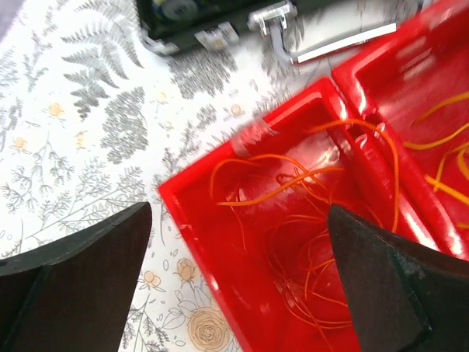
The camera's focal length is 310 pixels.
If the robot shifts sideways to the camera's right, does it go away from or toward the red tray seen at (440,56)?
toward
If arms enter from the left and right edges of the photo and the nearer arm always does the grasp, should the right arm take the floral cloth seen at (104,118)?
no
Which way should the camera pan to bring the red tray seen at (440,56) to the middle of the frame: right or left?
right
